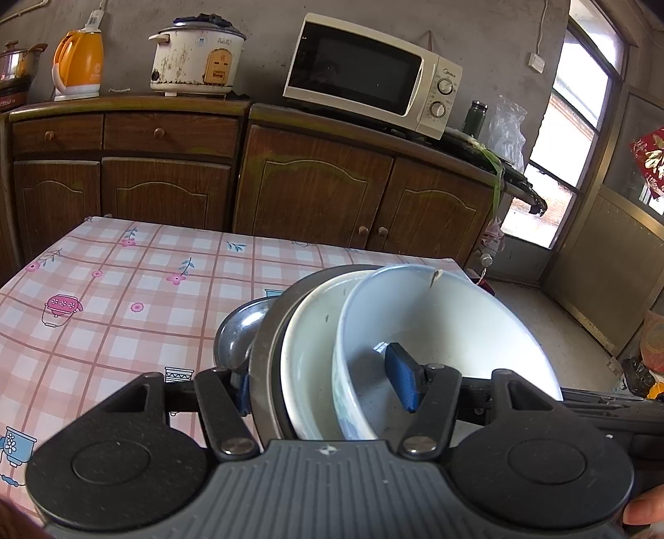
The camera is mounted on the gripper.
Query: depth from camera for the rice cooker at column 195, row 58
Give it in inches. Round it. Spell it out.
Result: twenty-four inches
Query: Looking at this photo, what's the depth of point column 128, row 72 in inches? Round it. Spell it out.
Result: thirty-one inches
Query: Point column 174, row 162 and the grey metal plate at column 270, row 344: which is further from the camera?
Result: point column 174, row 162
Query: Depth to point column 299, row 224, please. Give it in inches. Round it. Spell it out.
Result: thirty-one inches
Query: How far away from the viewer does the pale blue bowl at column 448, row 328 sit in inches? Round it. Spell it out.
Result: six inches
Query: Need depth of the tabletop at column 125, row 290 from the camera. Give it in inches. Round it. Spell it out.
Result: fifteen inches
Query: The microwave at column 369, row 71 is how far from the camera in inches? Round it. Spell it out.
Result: twenty-six inches
